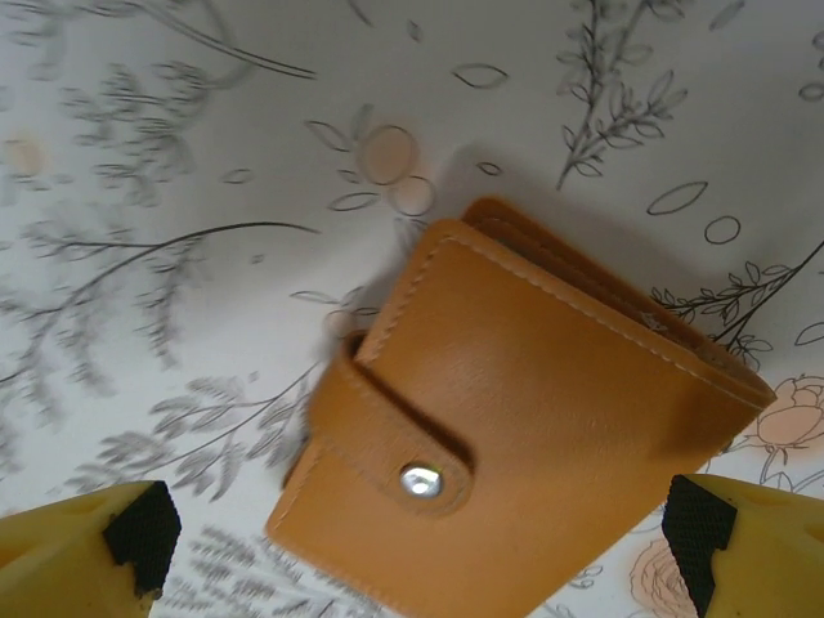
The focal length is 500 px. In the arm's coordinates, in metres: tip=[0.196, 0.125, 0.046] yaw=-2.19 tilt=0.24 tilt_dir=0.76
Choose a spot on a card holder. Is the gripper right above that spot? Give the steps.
Card holder: at (528, 478)
Spot straight below the gripper: (438, 447)
Gap right in the image ≈ 0.019 m
Gap up in the image ≈ -0.010 m
Image right, in the arm's axes = (cos(yaw), sin(yaw)) = (cos(-2.19), sin(-2.19)) = (-0.580, -0.814)
Image up, in the arm's axes = (-sin(yaw), cos(yaw)) = (0.814, -0.580)
Move = gap right × image right + gap up × image up = 0.019 × (-0.580, -0.814) + (-0.010) × (0.814, -0.580) = (-0.019, -0.010) m
Target = tip + move = (0.196, 0.125) + (-0.019, -0.010) = (0.177, 0.115) m
Length of the move = √((-0.019)² + (-0.010)²) = 0.021 m
Lined up (within 0.02 m)? 0.021 ≥ 0.02, so no
